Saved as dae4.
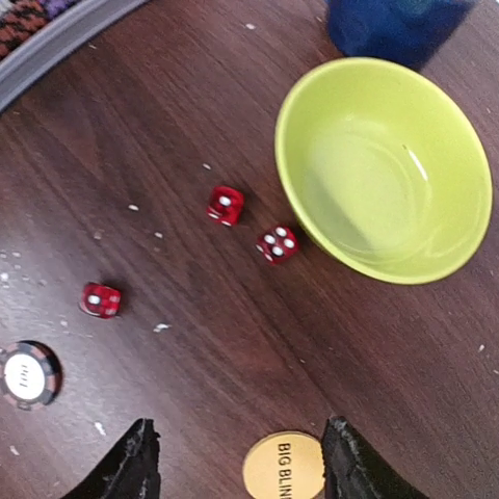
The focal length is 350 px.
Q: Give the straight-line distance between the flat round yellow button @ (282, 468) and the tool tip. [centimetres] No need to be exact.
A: approx. 10 cm
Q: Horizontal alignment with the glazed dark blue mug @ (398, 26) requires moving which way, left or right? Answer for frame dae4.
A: right
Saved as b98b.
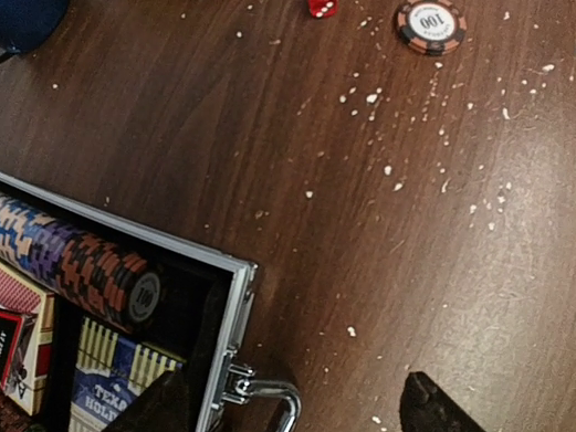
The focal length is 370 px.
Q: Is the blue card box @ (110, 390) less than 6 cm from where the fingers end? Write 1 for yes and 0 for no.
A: 0
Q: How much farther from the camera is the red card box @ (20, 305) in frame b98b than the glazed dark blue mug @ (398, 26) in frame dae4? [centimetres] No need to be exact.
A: 3 cm
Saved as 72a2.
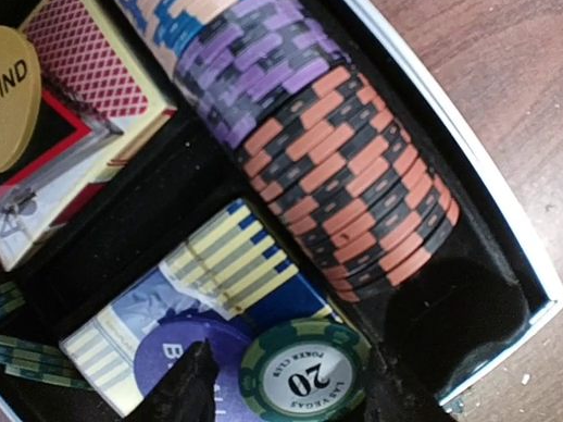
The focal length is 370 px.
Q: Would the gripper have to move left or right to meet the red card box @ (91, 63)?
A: left
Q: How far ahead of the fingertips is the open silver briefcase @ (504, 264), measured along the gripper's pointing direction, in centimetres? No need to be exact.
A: approx. 1 cm
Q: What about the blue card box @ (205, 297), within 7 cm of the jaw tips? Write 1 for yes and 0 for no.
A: 1
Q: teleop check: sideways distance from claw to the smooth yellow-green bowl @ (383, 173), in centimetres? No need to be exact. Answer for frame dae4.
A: right: 8 cm
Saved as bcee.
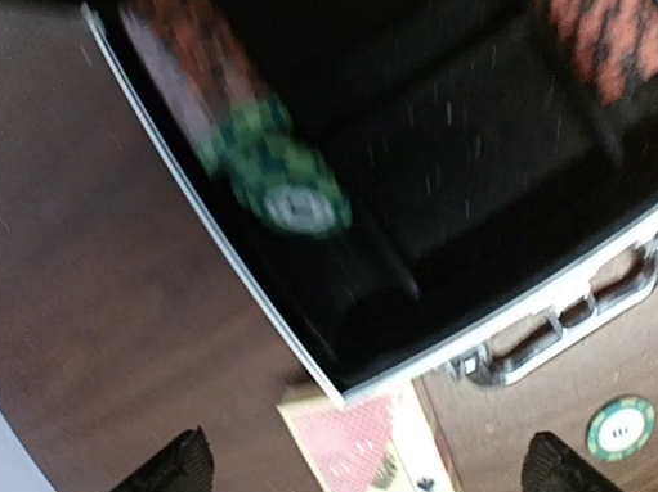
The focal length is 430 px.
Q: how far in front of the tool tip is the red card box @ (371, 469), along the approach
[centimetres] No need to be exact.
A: approx. 6 cm
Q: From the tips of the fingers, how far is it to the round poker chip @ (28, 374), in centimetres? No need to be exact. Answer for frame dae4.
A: approx. 14 cm
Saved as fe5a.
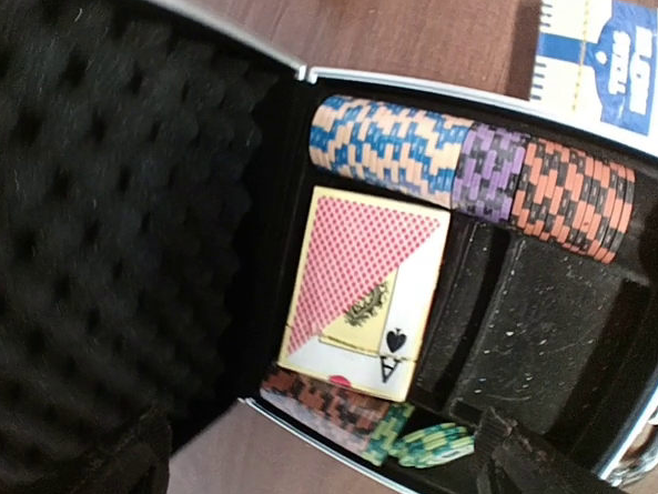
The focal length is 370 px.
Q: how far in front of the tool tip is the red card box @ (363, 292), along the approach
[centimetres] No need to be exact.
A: approx. 9 cm
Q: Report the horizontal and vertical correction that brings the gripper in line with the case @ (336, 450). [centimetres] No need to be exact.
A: right: 1 cm, down: 10 cm
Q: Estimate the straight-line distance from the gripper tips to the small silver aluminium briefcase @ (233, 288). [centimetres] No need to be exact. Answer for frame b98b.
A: approx. 7 cm
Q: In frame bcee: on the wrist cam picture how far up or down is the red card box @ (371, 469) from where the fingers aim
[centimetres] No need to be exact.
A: down: 9 cm
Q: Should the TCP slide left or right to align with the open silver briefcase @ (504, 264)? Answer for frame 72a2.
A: right
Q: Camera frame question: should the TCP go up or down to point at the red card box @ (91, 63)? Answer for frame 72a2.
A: up
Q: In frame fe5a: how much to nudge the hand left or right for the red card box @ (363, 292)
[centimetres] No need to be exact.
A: right: 2 cm
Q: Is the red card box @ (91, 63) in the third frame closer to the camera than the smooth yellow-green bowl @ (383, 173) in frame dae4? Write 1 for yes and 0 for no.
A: 1
